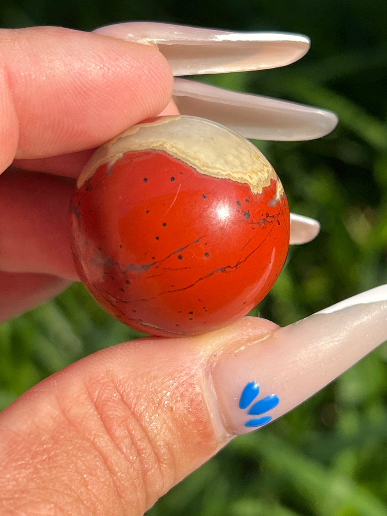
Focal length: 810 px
The width of the red jasper sphere is 1.0 inches.
The red jasper sphere lies at roughly 3.7 inches from the camera.
